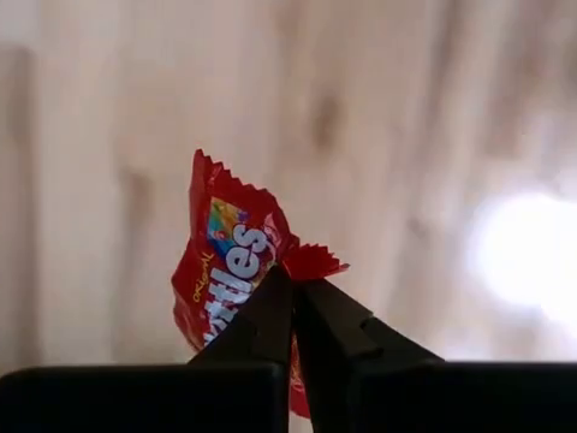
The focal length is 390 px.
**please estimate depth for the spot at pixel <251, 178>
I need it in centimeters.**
22 centimeters.

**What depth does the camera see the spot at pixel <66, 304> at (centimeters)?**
21 centimeters.

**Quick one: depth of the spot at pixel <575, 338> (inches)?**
13 inches.

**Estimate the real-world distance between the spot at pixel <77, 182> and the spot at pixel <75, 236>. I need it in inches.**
1 inch.

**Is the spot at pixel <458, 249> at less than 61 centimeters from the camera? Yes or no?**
Yes.

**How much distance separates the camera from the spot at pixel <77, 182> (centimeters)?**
19 centimeters.

